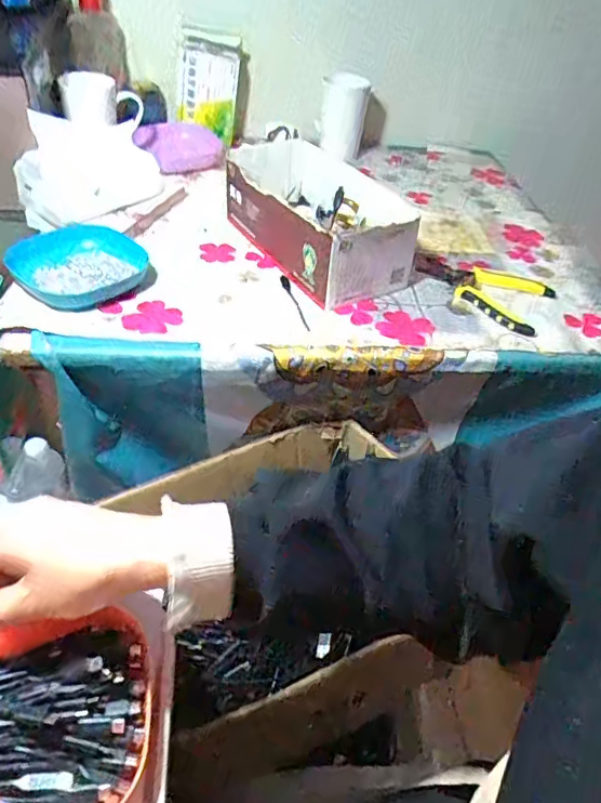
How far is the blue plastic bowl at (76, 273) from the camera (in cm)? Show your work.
Opposite edges: (16, 284), (143, 248)
True size ≈ 15.1 cm
Size in the image = √((143 − 16)² + (284 − 248)²) = 132 px
Focal length ≈ 620 px
Distance from the camera = focal length × true size / size in the image = 620 × 15.1 / 132 = 70.9 cm
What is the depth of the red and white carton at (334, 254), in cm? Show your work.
Opposite edges: (227, 161), (408, 282)
True size ≈ 27.9 cm
Size in the image = √((408 − 227)² + (282 − 161)²) = 218 px
Distance from the camera = focal length × true size / size in the image = 620 × 27.9 / 218 = 79.3 cm
